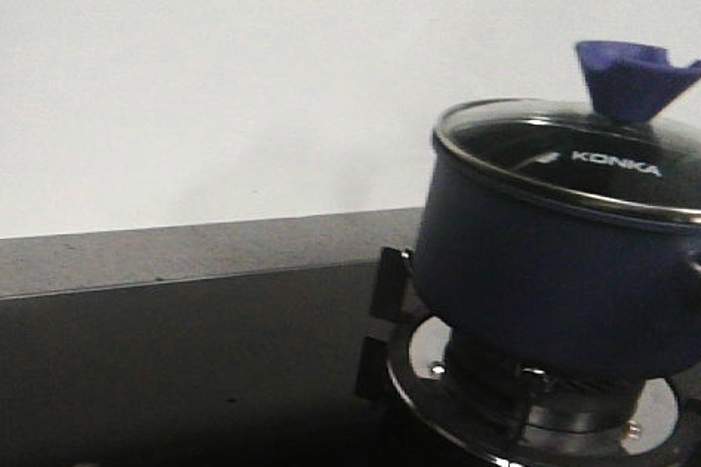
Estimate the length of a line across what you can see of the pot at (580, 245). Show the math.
Physical size ≈ 14.9 cm
Opposite edges: (579, 45), (579, 374)
Size in pixels = 374 - 45 = 329 px
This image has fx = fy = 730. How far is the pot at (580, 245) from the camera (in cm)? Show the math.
Depth = focal length × physical size / size in pixels = 730 × 14.9 / 329 = 33.1 cm
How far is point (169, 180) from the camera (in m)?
0.566
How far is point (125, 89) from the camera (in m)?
0.516
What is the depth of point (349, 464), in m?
0.369
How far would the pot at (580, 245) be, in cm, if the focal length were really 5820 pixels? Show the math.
Depth = focal length × physical size / size in pixels = 5820 × 14.9 / 329 = 263.6 cm
